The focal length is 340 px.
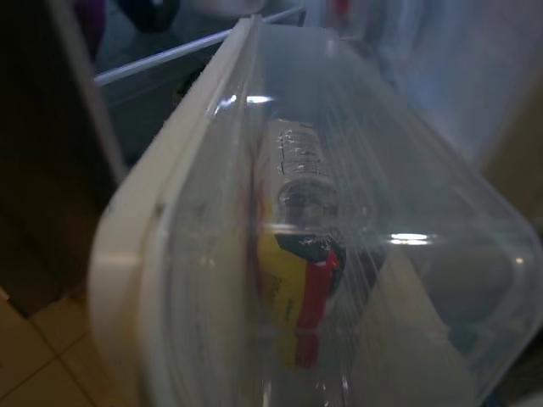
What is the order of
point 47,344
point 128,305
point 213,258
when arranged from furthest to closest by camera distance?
point 47,344 > point 213,258 > point 128,305

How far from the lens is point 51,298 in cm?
86.8

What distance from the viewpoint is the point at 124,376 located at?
0.061 m

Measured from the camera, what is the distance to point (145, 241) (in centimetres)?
6.7

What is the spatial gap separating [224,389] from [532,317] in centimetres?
9.5

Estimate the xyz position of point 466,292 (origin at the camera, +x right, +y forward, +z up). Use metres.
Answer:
(0.053, 0.092, -0.026)

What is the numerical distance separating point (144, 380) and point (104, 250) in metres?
0.025

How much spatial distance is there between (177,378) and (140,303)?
0.099 feet

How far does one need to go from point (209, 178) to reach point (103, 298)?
45 millimetres

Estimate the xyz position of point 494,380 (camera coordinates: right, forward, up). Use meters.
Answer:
(0.085, 0.128, -0.069)

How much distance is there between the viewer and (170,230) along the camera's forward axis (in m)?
0.072

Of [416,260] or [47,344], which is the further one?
[47,344]

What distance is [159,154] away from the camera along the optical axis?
0.270 ft

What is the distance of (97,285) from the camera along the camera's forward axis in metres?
0.062

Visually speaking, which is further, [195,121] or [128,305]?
[195,121]

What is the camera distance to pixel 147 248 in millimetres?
66

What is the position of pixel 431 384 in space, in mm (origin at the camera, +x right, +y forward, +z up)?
(56, 118, -65)

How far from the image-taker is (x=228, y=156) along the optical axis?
0.121 meters

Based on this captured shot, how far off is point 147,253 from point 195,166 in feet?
0.087

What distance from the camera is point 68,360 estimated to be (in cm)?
81.8

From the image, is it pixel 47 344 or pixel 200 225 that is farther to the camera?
pixel 47 344

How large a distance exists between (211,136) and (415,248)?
0.063 metres

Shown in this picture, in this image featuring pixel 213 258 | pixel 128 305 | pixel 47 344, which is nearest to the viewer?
pixel 128 305
